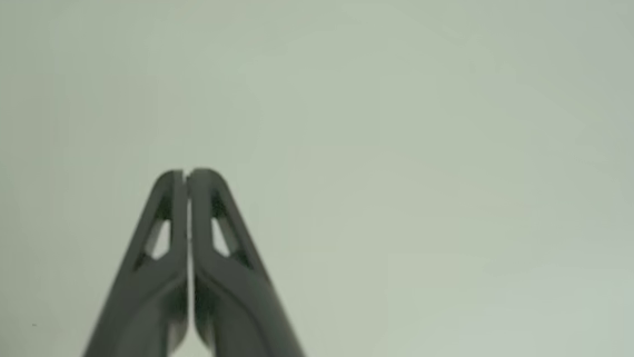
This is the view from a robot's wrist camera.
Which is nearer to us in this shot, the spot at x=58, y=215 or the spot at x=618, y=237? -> The spot at x=58, y=215.
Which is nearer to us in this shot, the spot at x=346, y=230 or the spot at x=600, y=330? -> The spot at x=346, y=230.
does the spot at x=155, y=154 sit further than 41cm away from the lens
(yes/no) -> Yes.
